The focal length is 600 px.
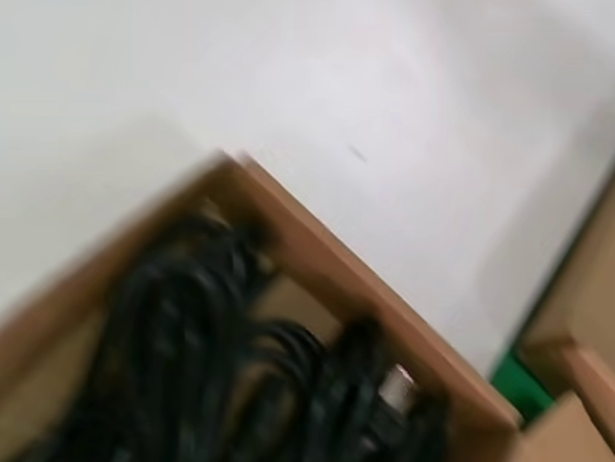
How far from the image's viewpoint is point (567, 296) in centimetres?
33.3

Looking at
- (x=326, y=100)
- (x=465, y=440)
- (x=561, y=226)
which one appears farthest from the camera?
(x=561, y=226)

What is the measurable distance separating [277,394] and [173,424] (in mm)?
65

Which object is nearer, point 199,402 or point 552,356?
point 199,402

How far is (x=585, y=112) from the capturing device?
42.5 centimetres

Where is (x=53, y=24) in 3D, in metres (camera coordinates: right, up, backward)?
(-0.122, 0.100, -0.307)

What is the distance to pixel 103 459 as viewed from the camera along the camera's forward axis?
0.240m

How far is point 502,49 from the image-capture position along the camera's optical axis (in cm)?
41.2

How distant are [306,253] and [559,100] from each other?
10.03 inches

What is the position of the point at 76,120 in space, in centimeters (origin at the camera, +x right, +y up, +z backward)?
(-10.8, 5.2, -29.8)

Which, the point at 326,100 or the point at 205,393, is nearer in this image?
the point at 205,393

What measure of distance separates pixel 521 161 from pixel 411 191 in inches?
3.70

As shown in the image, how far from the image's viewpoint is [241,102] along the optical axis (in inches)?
13.00

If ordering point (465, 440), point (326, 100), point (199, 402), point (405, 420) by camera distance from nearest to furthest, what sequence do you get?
point (199, 402)
point (405, 420)
point (465, 440)
point (326, 100)

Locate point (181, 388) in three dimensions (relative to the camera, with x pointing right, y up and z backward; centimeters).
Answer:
(-4.8, -6.1, -23.3)

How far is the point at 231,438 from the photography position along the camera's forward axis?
27.2cm

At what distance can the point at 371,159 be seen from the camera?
0.348 metres

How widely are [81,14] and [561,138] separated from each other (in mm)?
310

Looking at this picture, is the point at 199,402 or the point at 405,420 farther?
the point at 405,420

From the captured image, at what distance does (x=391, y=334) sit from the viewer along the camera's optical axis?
283mm

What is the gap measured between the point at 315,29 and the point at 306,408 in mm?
221

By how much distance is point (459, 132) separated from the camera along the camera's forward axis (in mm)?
377

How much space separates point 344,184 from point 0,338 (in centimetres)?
18.5
